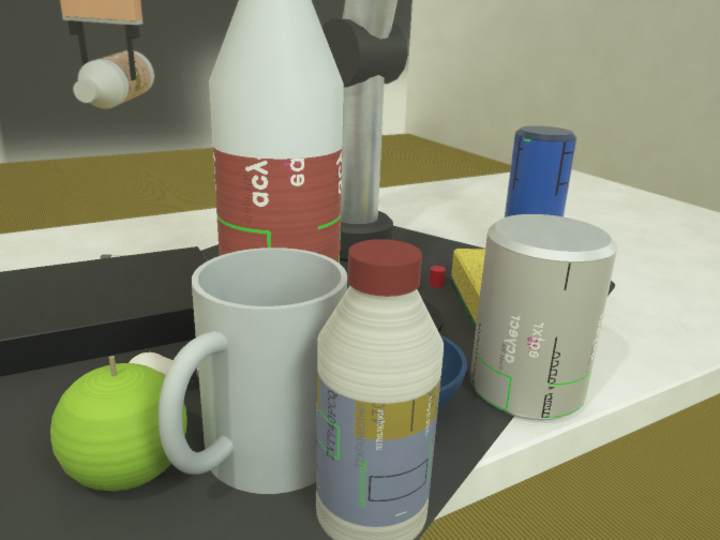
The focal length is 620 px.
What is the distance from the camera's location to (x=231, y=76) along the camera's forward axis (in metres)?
0.324

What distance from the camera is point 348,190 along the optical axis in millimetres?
584

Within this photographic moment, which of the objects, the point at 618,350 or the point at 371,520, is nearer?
the point at 371,520

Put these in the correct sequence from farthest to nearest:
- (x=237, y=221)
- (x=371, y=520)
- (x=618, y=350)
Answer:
(x=618, y=350)
(x=237, y=221)
(x=371, y=520)

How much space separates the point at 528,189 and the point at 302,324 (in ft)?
1.079

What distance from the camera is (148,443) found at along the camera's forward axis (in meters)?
0.288

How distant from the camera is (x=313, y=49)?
12.92 inches

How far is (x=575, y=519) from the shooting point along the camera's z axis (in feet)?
4.647

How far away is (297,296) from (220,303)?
7.7 centimetres

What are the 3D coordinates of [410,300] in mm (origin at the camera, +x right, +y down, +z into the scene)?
(21, 12, 250)

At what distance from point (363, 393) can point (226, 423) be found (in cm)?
8.8

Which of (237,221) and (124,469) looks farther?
(237,221)

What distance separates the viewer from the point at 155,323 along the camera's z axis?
432 mm

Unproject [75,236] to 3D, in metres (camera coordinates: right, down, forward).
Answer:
(-0.295, -0.035, 0.641)

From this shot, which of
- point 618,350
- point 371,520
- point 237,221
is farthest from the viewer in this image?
point 618,350

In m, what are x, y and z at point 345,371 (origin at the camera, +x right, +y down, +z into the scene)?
(-0.006, 0.041, 0.247)

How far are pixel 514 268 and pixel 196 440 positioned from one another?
20.2 centimetres

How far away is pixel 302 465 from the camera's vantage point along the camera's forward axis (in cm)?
30.9

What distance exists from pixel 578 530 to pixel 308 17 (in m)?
1.380

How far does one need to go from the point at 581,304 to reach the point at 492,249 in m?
0.058

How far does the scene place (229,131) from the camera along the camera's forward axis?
33.4 centimetres

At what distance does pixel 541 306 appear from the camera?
34.1cm
